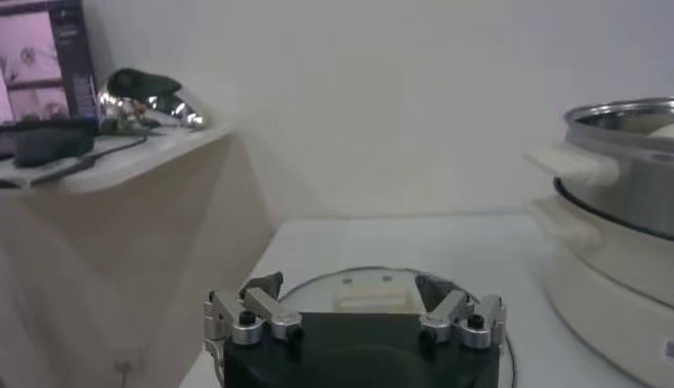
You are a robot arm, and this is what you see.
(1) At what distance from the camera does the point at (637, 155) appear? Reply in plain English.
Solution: The point at (637, 155) lies at roughly 258 millimeters from the camera.
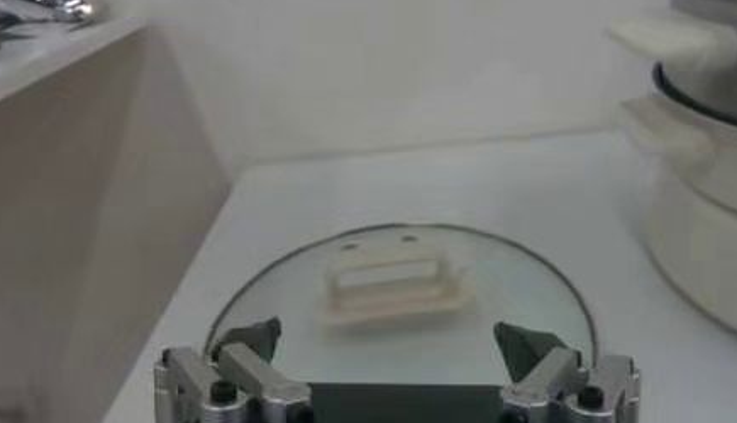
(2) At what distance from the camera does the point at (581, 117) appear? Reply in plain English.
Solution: The point at (581, 117) lies at roughly 655 millimeters from the camera.
